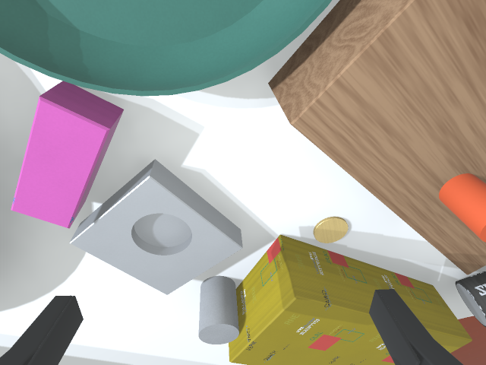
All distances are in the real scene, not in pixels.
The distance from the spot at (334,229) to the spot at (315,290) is 4.0 centimetres.
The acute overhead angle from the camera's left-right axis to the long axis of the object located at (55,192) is 57°.
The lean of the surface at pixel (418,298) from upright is 0°.
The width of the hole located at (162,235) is 3.0 centimetres.
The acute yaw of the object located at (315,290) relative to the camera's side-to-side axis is 28°.
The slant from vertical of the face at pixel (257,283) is 0°.
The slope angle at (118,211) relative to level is 0°.
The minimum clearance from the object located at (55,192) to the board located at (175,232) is 0.7 centimetres.
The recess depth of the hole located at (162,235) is 0.6 centimetres.
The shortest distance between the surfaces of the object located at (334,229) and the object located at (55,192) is 11.8 centimetres.
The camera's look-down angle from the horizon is 54°.
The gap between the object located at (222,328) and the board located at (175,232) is 1.9 centimetres.
